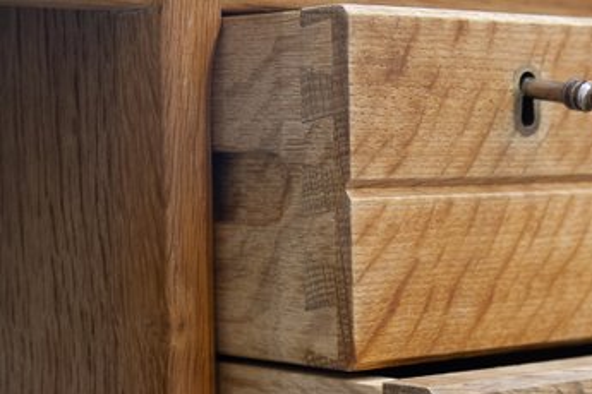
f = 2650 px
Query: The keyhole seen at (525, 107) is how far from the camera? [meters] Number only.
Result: 0.856
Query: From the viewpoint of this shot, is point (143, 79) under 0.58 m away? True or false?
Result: false
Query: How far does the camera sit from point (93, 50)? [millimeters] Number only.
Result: 862
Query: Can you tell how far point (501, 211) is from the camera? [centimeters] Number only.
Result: 84.9
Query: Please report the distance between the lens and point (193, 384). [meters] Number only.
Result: 0.851
